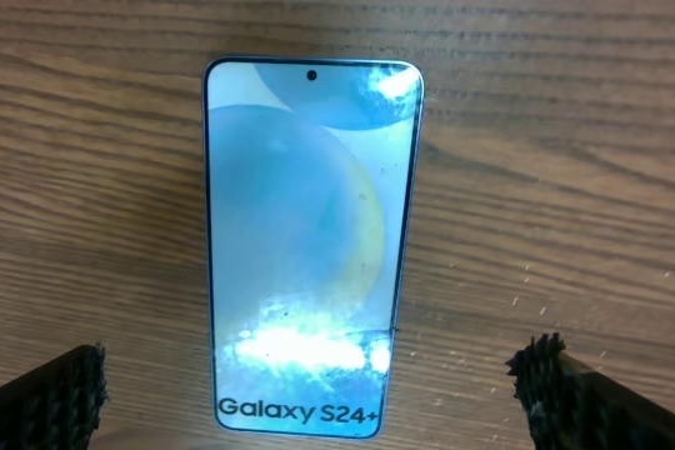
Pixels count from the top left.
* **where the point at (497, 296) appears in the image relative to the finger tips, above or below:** above
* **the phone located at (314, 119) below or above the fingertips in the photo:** above
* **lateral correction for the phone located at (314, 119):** right 0.006 m
